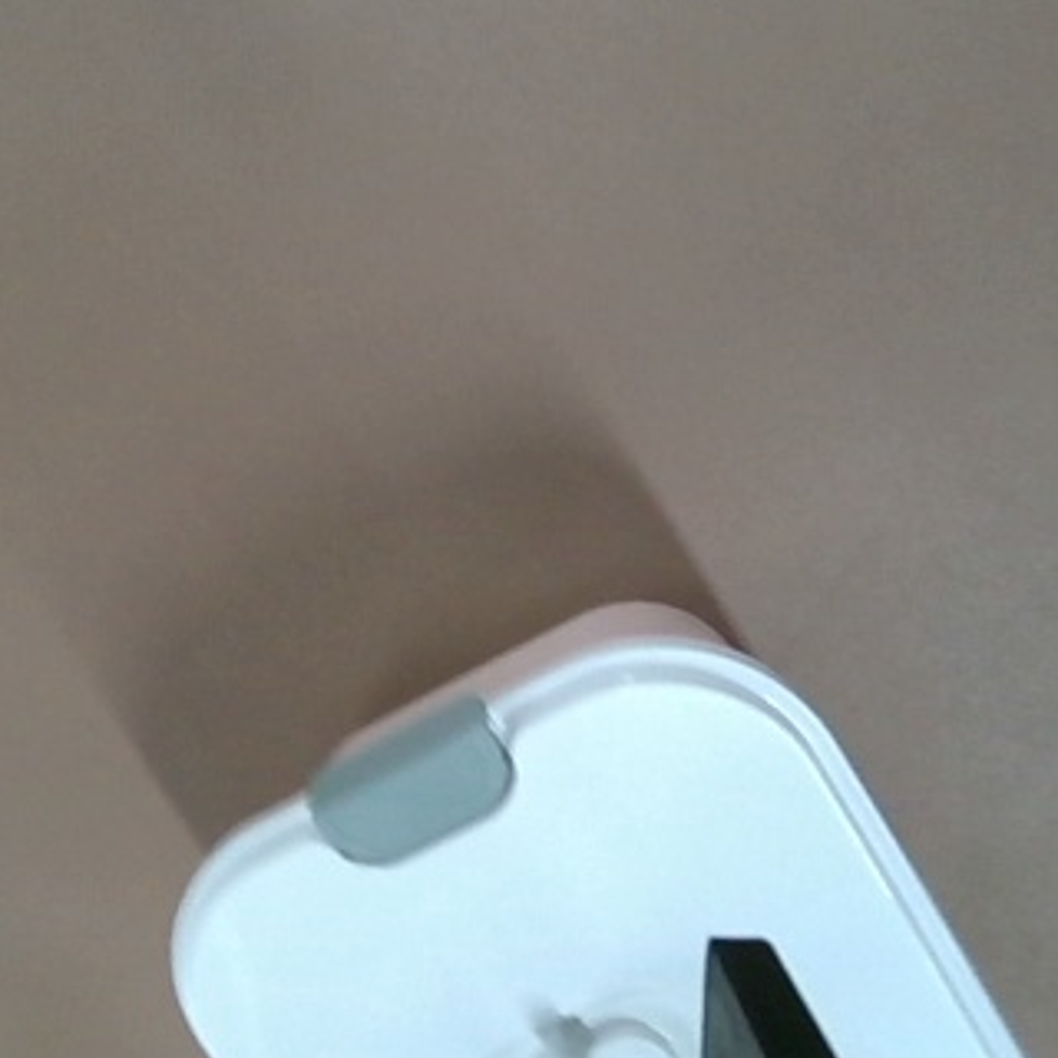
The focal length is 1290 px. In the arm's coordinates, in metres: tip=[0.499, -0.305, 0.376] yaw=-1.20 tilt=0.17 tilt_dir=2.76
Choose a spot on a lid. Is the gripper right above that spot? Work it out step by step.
Lid: pixel (732, 805)
Where the gripper would land: (486, 482)
Offset right in the image ≈ 0.082 m
Offset up in the image ≈ -0.071 m
Image right, in the arm's axes = (cos(yaw), sin(yaw)) = (cos(-1.20), sin(-1.20)) = (0.362, -0.932)
Image up, in the arm's axes = (-sin(yaw), cos(yaw)) = (0.932, 0.362)
Move = offset right × image right + offset up × image up = 0.082 × (0.362, -0.932) + (-0.071) × (0.932, 0.362) = (-0.036, -0.102) m
New position = tip + move = (0.499, -0.305) + (-0.036, -0.102) = (0.463, -0.407) m
Length of the move = √((-0.036)² + (-0.102)²) = 0.108 m
Lined up (within 0.02 m)? 0.108 ≥ 0.02, so no
